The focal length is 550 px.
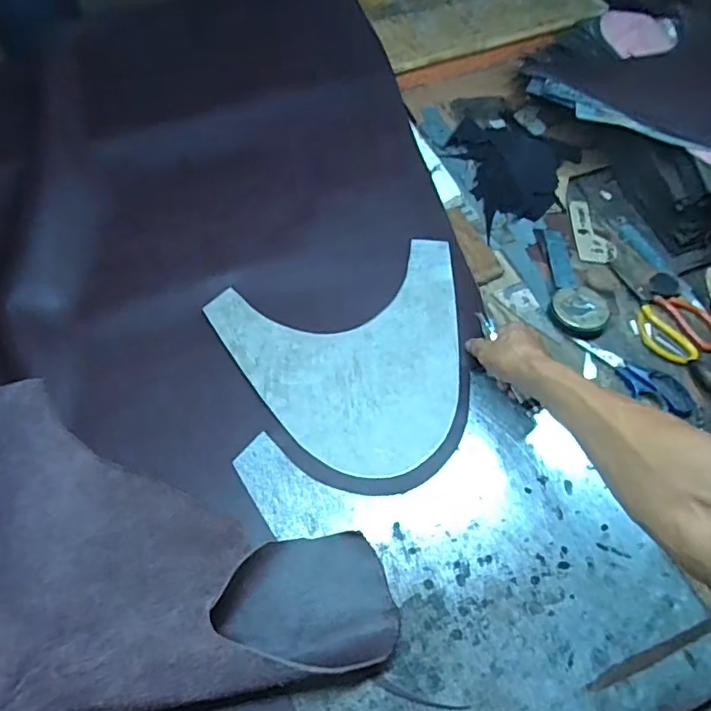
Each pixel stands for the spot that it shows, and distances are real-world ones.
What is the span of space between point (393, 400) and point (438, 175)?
0.398m

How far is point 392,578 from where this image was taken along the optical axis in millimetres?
562

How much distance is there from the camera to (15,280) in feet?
2.348

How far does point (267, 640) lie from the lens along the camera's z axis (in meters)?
0.524

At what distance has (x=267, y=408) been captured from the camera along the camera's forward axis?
66.3cm

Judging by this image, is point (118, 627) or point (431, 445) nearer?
point (118, 627)

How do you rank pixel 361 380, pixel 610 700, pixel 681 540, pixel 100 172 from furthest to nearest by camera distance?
1. pixel 100 172
2. pixel 361 380
3. pixel 610 700
4. pixel 681 540

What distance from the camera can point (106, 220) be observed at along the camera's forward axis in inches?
30.35

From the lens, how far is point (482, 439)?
25.23 inches

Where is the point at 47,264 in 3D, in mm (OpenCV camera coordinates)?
(-407, -120, 729)

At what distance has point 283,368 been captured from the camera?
2.272ft

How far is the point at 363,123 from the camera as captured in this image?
856 mm

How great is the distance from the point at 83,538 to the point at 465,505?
0.406 m

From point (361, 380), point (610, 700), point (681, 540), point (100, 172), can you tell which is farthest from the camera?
point (100, 172)

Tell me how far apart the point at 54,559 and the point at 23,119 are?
67.3cm

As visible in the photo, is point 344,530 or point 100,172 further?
point 100,172

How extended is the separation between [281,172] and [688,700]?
776 millimetres

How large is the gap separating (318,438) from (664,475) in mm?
362

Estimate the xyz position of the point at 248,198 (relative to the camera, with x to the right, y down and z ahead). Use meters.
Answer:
(-0.157, -0.229, 0.805)

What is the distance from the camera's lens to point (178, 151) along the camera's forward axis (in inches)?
32.17

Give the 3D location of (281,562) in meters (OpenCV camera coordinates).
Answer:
(-0.077, 0.214, 0.570)

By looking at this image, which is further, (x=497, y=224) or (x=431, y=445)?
(x=497, y=224)

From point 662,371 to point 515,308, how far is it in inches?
7.94
